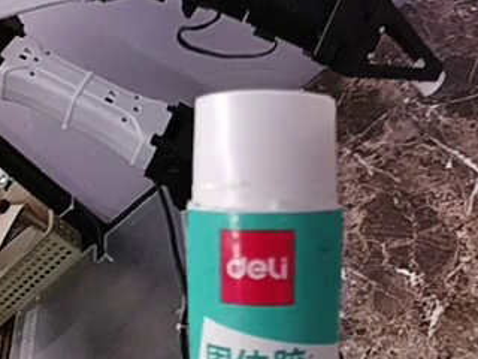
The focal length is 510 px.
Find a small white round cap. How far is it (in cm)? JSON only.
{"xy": [266, 151], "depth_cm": 6.8}
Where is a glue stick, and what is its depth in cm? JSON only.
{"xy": [266, 226], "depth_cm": 6.6}
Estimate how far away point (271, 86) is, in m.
0.764
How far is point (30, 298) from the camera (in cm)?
81.6
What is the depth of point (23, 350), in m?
0.721
